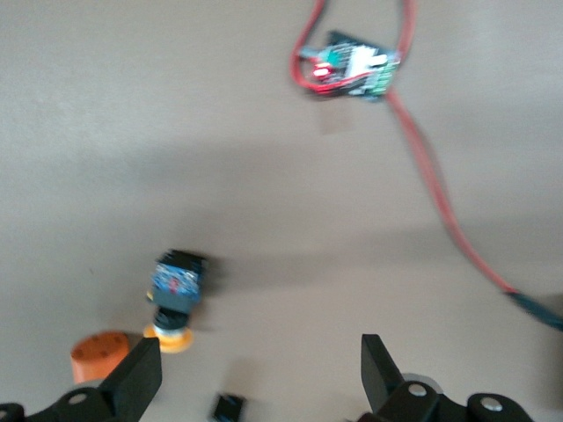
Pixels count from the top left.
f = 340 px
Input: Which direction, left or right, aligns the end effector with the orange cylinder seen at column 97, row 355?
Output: Left.
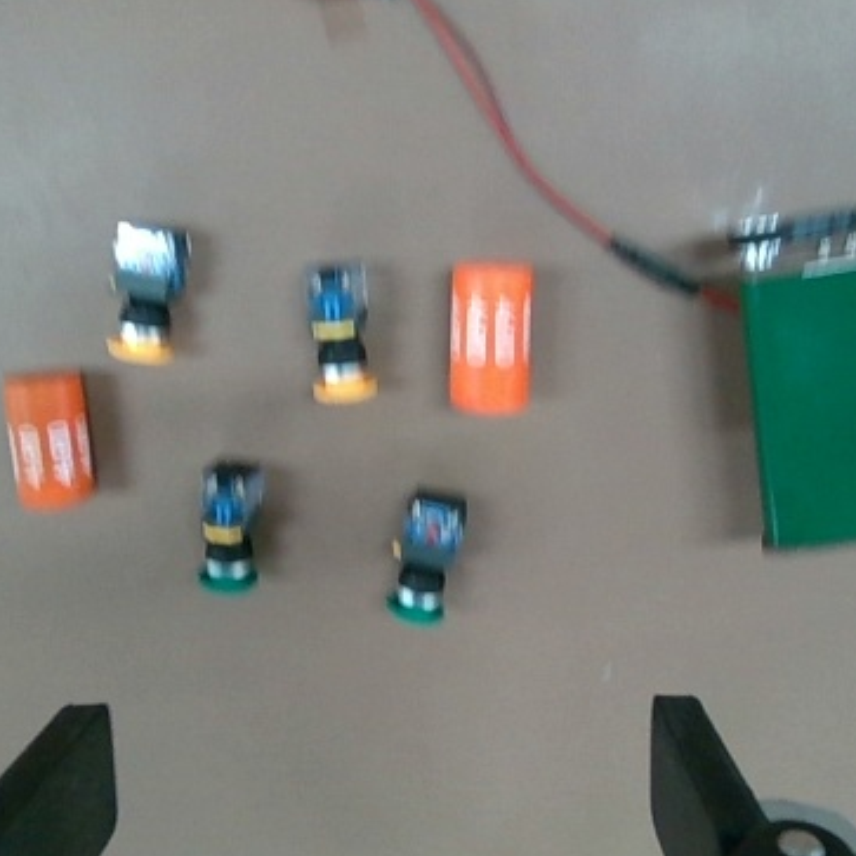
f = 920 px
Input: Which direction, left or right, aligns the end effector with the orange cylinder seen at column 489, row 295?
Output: Right.
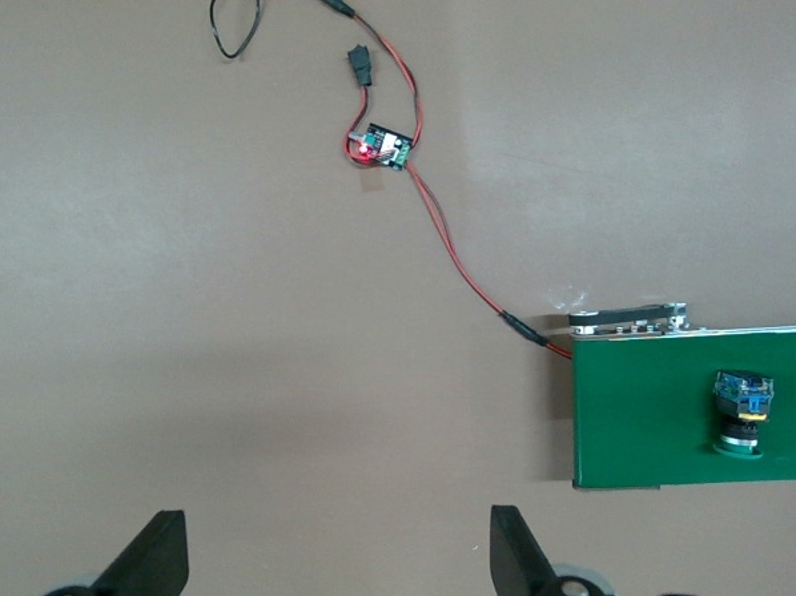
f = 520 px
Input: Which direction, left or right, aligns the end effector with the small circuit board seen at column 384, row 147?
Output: Right.
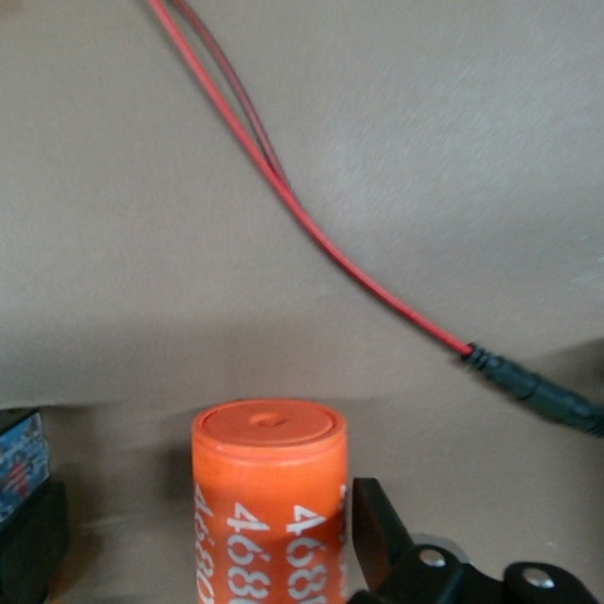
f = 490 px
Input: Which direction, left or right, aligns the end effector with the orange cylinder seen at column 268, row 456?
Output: Right.
